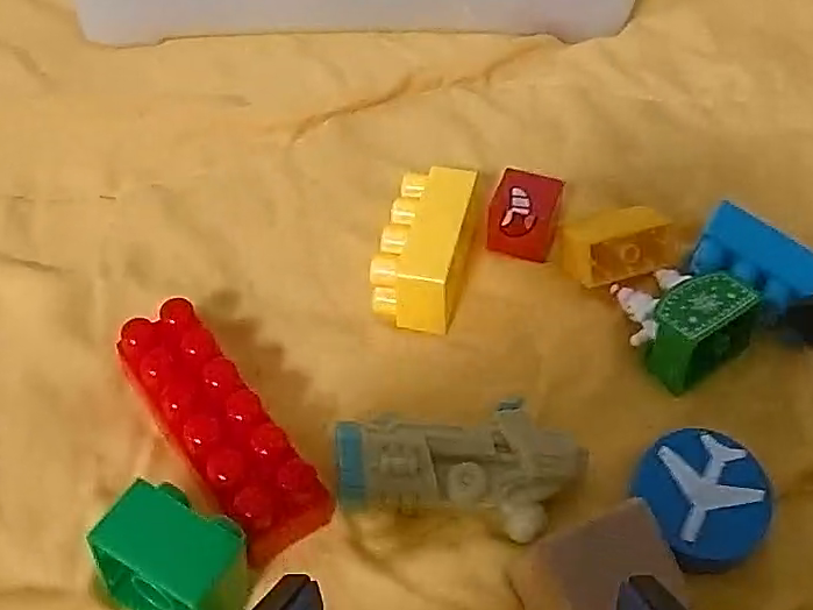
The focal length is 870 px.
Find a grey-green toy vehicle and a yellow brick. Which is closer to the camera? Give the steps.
Grey-green toy vehicle: at (458, 470), depth ≈ 21.3 cm
Yellow brick: at (422, 246), depth ≈ 24.6 cm
Comparison: 21.3 < 24.6
Closer: grey-green toy vehicle
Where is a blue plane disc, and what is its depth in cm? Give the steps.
Pixel: (703, 498)
Edges: (665, 435), (748, 556)
Size in the image = √((748 − 665)² + (556 − 435)²) = 147 px
Real size ≈ 4.0 cm
Depth = focal length × real size ÷ size in the image = 870 × 4.0 ÷ 147 = 23.7 cm
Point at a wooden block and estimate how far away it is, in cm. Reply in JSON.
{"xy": [591, 590], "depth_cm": 18.6}
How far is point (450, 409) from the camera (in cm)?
24.2
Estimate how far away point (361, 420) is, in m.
0.216
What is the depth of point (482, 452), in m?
0.215
